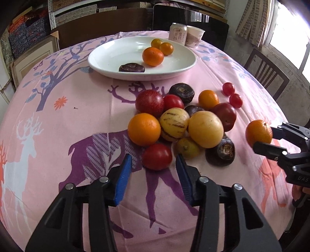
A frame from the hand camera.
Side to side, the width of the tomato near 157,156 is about three centimetres.
